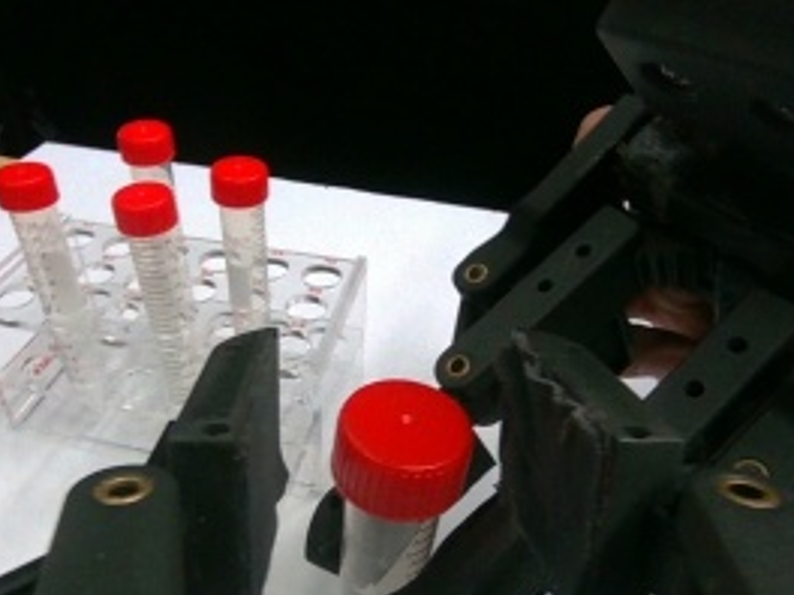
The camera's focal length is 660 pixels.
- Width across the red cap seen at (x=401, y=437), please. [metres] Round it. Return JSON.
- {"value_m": 0.02}
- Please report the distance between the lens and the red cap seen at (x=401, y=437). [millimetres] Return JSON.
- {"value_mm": 96}
